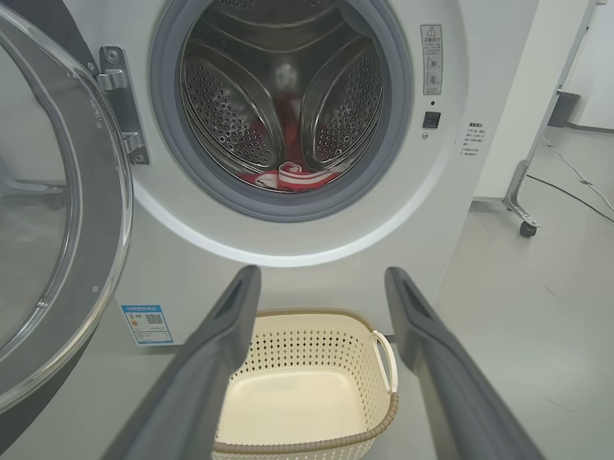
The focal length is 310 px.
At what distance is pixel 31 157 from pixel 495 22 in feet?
1.577

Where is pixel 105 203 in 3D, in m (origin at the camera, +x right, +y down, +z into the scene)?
(-0.181, -0.023, 0.291)

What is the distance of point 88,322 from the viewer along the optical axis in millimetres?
249

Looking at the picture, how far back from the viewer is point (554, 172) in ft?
5.590

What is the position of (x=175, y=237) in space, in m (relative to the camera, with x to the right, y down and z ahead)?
(-0.192, 0.013, 0.469)

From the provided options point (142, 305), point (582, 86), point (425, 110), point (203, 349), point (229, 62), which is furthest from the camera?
point (582, 86)

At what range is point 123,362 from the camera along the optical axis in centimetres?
59.4

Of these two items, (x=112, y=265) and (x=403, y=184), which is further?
(x=403, y=184)

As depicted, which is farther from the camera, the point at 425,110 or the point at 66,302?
the point at 425,110

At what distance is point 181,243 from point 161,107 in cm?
18.9

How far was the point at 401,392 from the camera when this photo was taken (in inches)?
21.66

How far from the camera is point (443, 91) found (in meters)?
0.399

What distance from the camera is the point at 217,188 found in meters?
0.456

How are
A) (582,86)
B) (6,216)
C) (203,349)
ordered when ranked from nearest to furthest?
(203,349) < (6,216) < (582,86)

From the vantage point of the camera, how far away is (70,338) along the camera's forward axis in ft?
0.789

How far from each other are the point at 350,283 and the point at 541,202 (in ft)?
4.243

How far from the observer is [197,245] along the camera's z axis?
47.9 cm

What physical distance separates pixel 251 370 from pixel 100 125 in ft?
1.510

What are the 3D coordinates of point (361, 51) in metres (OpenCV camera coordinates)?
(0.114, -0.370, 0.656)

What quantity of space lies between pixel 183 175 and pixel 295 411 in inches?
16.49

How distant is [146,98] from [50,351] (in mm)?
295

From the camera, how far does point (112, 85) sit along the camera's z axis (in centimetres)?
35.8

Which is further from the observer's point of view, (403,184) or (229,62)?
(229,62)
